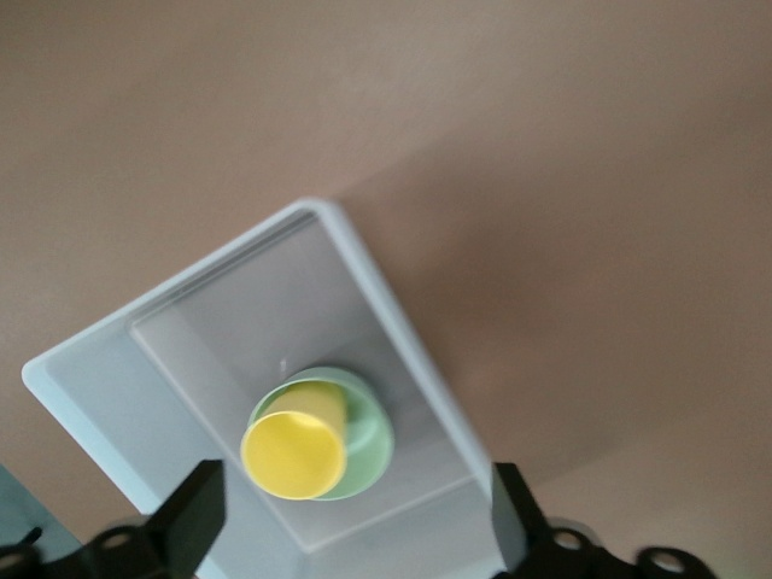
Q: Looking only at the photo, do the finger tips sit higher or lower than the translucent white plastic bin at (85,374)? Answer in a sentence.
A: In the photo, the finger tips appear lower than the translucent white plastic bin at (85,374).
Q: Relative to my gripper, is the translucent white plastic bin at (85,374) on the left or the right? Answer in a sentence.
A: Aligning the TCP with the translucent white plastic bin at (85,374) requires a shift to the left.
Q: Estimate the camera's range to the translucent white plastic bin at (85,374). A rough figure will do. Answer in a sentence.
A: Relative to the camera, the translucent white plastic bin at (85,374) sits at a depth of 344 millimeters.
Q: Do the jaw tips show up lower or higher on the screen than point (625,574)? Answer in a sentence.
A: In the camera image, the jaw tips appear higher than point (625,574).
